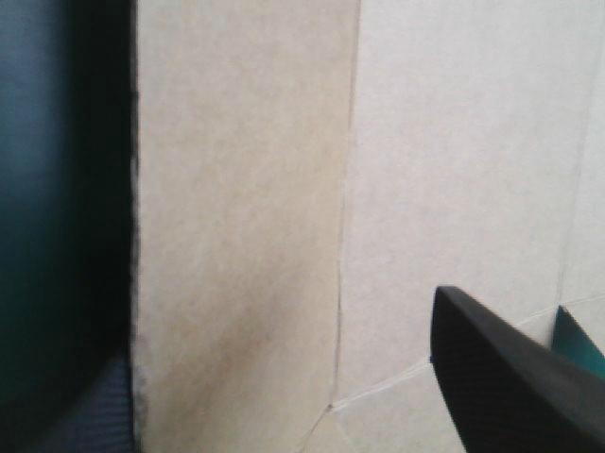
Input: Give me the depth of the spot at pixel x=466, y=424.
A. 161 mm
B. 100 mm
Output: B. 100 mm
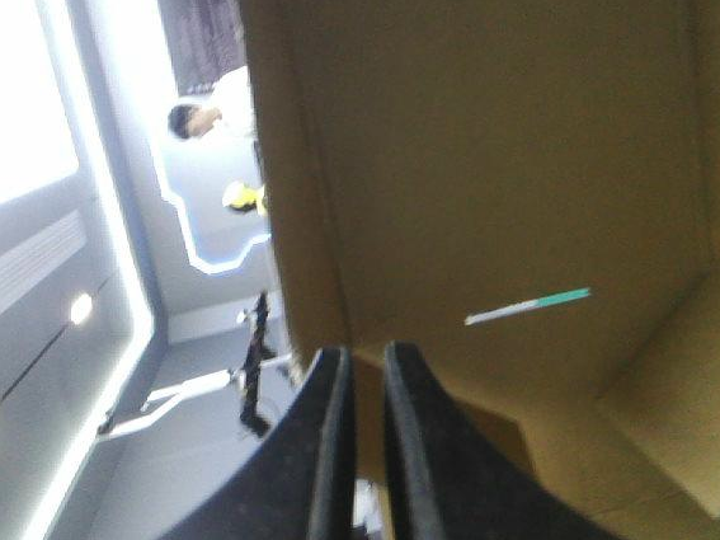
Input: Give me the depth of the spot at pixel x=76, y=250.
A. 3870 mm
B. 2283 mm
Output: A. 3870 mm
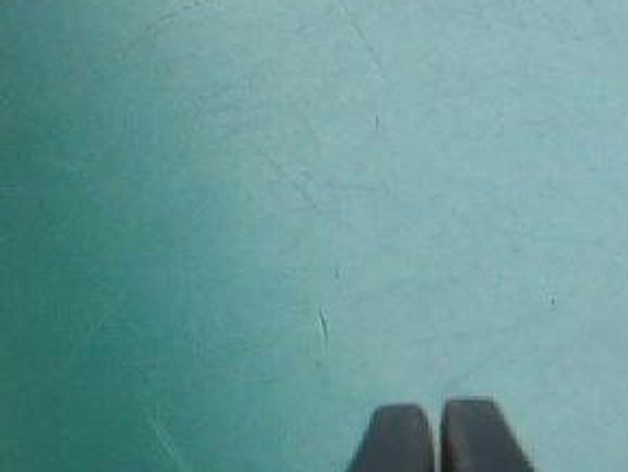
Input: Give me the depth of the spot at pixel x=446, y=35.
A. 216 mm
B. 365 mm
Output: B. 365 mm
